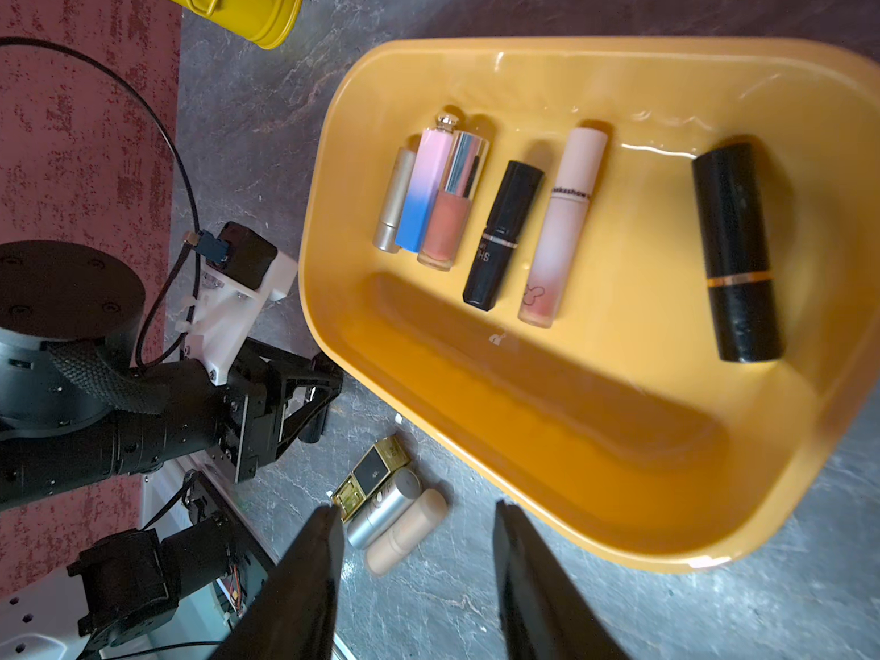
Input: How far do I shift left or right to line up with the glossy orange storage box seen at 660,450? Report lengths in cm.
Output: Best guess: 11.6 centimeters right.
Input: How far forward along the tool axis does the glossy orange storage box seen at 660,450 sit relative to the gripper's fingertips? Report lengths in cm.
Output: About 7.2 centimeters along the axis.
